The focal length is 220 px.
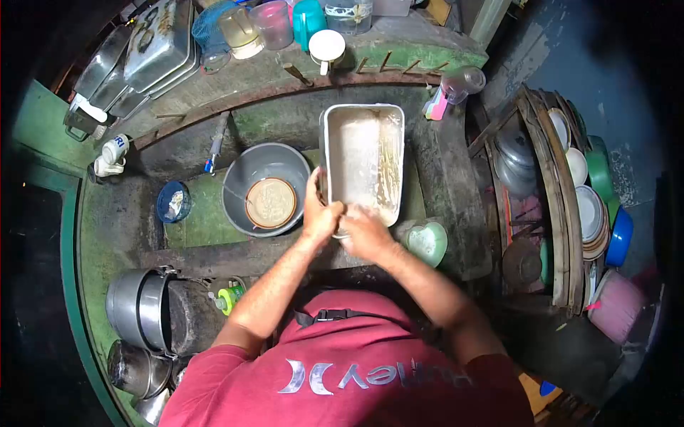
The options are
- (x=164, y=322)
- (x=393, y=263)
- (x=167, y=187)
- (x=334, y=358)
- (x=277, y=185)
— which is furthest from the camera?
(x=167, y=187)

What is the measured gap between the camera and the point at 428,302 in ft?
1.227

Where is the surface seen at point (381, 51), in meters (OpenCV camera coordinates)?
(0.120, -0.456, 0.430)

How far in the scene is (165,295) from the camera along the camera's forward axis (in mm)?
571

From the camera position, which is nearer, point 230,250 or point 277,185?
point 230,250

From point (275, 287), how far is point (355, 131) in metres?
0.364

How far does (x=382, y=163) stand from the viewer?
496mm

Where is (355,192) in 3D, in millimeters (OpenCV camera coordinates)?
(47, -81, 538)

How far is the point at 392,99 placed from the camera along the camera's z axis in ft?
2.150

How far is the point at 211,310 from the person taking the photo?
0.669 meters

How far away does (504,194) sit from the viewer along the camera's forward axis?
97.1 cm

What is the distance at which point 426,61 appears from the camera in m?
0.457

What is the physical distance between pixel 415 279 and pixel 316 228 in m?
0.211

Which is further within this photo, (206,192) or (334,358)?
(206,192)

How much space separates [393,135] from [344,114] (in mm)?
112

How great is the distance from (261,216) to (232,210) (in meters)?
0.128

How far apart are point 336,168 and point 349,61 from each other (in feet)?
1.054

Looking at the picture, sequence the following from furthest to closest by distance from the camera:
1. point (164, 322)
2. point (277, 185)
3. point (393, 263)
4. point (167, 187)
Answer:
1. point (167, 187)
2. point (277, 185)
3. point (164, 322)
4. point (393, 263)

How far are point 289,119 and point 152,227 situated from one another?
93.8 cm

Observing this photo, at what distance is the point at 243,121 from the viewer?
26.37 inches

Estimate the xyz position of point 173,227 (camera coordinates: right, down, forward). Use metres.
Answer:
(-0.927, 0.014, 0.996)

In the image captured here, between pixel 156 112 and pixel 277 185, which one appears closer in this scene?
pixel 156 112

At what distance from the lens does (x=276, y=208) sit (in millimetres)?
882
